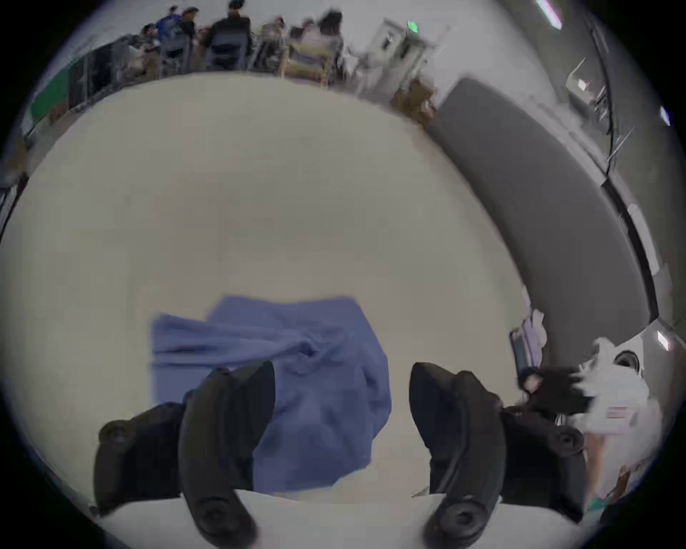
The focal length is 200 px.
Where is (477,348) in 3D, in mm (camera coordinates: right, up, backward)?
(282, -152, -348)

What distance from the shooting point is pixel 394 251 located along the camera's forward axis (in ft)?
1.183

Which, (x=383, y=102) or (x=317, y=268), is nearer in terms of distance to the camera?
(x=317, y=268)

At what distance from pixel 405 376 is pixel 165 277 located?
34.0 centimetres

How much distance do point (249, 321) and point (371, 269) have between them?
0.636ft

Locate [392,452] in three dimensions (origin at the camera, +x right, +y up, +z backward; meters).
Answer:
(0.065, -0.232, -0.195)

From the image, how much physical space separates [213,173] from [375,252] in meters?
0.312

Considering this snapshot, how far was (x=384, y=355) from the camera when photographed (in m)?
0.258

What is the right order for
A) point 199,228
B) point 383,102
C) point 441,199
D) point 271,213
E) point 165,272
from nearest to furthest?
1. point 165,272
2. point 199,228
3. point 271,213
4. point 441,199
5. point 383,102

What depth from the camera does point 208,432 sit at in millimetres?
59

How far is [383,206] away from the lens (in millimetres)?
413

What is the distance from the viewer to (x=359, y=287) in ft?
0.961

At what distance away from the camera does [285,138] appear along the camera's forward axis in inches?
15.40

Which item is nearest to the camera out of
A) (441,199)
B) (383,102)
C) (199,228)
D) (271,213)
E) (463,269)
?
(199,228)

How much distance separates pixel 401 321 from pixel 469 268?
12.05 inches

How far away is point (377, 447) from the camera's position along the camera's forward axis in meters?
0.193

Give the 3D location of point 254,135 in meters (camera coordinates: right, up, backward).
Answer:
(-0.198, 0.311, -0.356)

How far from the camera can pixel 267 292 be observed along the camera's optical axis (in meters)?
0.234

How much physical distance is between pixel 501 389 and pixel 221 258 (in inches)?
23.80

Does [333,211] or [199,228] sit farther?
[333,211]

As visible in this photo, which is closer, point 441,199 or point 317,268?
point 317,268

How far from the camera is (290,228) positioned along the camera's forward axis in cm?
28.8

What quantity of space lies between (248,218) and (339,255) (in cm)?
14.7
